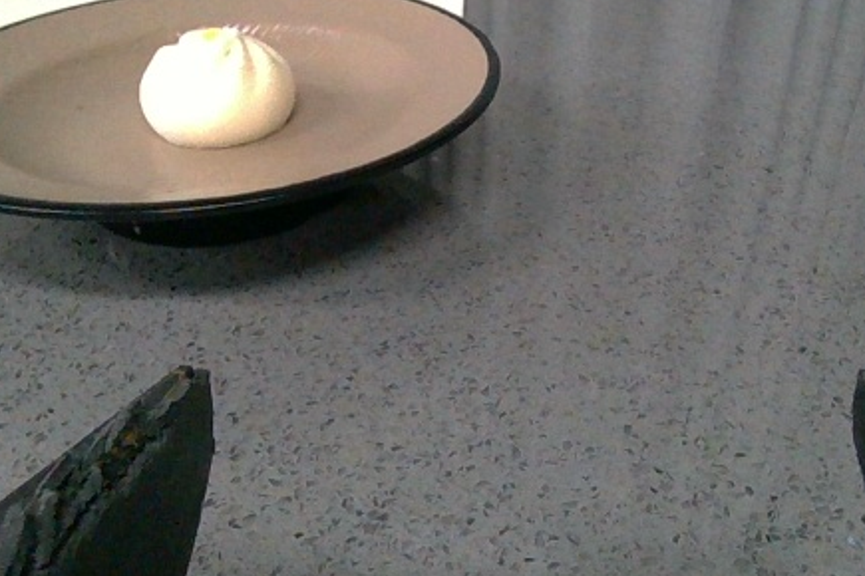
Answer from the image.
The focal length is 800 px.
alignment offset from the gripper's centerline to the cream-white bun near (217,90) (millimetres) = 93 left and 36 down
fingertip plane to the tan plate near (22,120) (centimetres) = 21
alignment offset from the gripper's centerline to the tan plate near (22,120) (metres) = 0.18 left and 0.05 down
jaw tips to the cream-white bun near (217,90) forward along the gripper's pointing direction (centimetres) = 20
